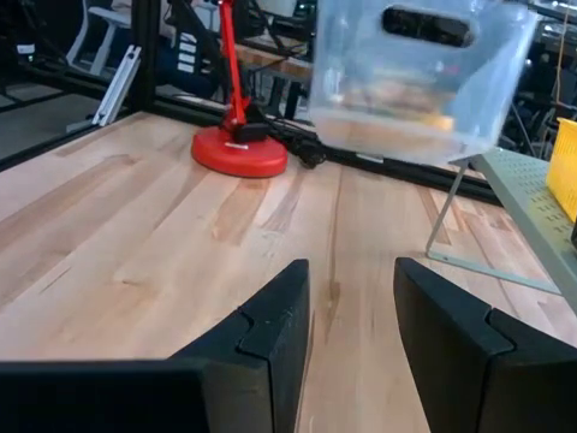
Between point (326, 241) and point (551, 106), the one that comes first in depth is point (326, 241).
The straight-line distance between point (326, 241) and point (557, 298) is 11.6 inches.
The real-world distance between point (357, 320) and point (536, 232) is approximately 6.9 inches.
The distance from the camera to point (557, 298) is 17.8 inches.
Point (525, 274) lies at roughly 19.3 inches from the camera.
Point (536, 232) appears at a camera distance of 9.3 inches.
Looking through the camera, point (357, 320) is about 14.1 inches away.
